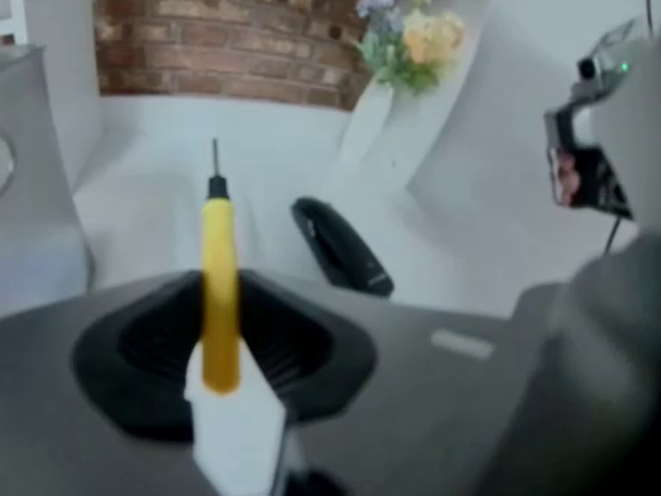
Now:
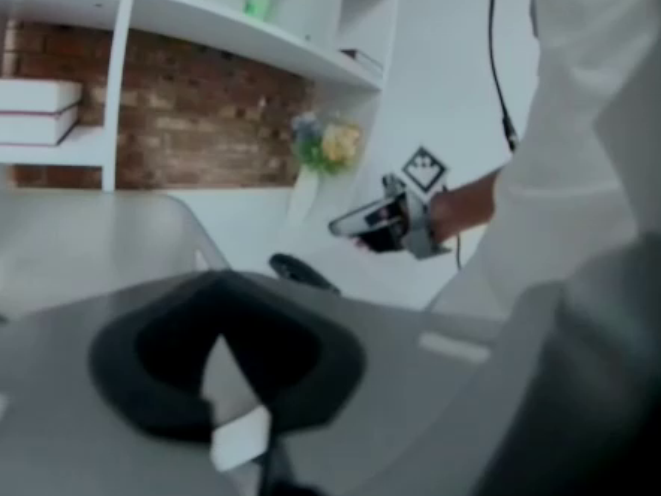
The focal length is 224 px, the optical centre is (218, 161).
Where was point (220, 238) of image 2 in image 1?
[227, 166]
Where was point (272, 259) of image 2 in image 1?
[297, 205]
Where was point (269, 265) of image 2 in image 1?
[291, 215]
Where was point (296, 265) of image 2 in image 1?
[330, 220]
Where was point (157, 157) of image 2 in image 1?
[163, 54]
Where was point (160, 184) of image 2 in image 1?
[169, 91]
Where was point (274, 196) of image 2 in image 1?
[322, 119]
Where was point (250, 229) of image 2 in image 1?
[281, 157]
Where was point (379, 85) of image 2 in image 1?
out of view
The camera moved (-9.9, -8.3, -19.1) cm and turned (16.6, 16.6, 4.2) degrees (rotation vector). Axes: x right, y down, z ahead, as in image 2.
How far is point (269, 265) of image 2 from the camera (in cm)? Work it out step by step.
Same point in image 1: (291, 215)
Lens distortion: too large to triangulate
Estimated depth: about 51.5 cm
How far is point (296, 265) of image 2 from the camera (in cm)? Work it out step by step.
Same point in image 1: (330, 220)
Lens distortion: too large to triangulate
Estimated depth: about 47.1 cm
